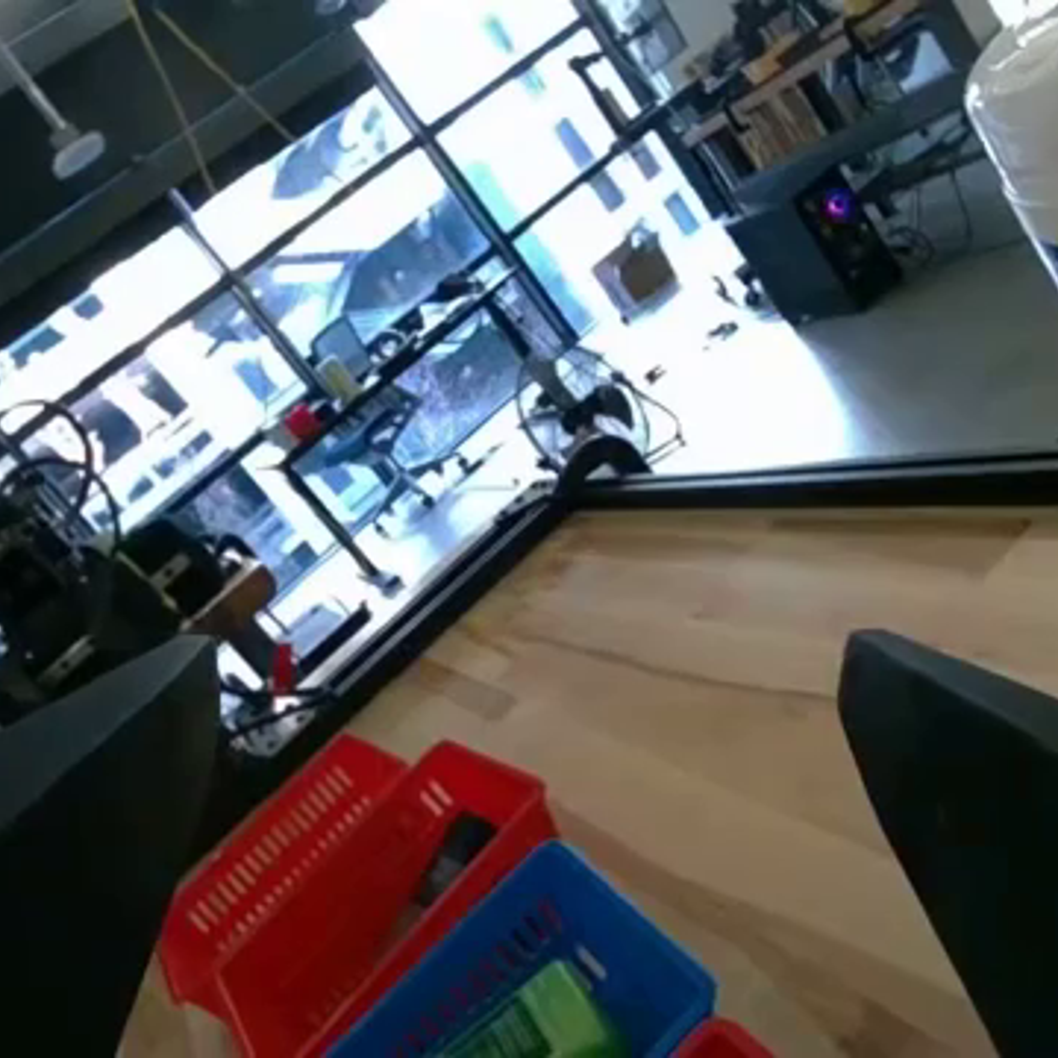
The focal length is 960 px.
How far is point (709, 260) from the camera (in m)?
4.15
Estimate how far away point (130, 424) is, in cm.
371.6
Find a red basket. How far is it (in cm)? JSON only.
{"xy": [286, 836], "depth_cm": 55.7}
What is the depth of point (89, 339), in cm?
365.0
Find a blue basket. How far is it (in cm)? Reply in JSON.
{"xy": [556, 915], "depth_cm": 34.7}
